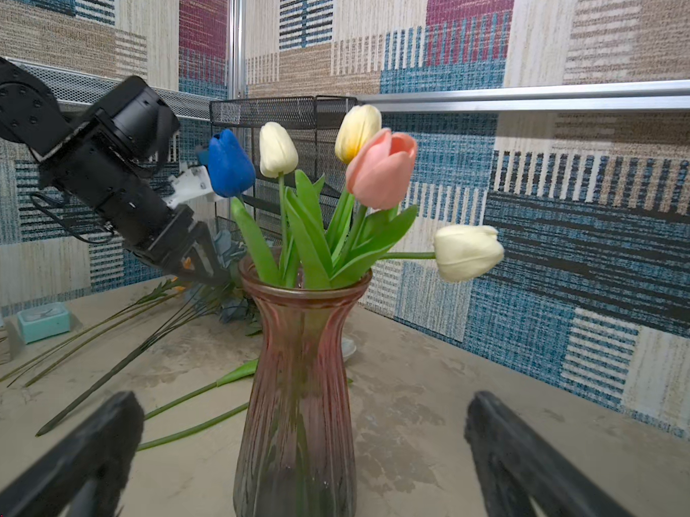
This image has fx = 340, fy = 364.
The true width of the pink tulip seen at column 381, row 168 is 31 mm.
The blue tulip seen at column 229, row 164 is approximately 31 mm in width.
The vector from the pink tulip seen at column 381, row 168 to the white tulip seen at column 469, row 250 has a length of 94 mm.
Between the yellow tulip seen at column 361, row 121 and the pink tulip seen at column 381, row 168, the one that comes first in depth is the pink tulip.
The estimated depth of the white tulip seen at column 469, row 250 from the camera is 220 mm.
